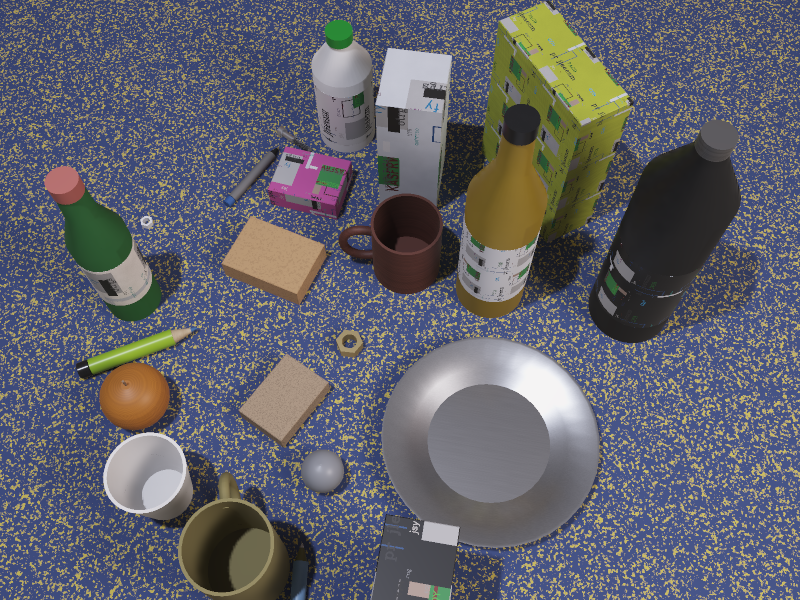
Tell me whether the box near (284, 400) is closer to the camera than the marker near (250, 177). yes
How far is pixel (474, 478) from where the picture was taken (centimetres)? 86.5 cm
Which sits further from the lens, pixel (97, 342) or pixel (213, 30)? pixel (213, 30)
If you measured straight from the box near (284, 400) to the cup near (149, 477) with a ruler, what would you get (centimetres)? 15.6 cm
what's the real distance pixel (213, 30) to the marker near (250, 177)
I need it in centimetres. 25.6 cm
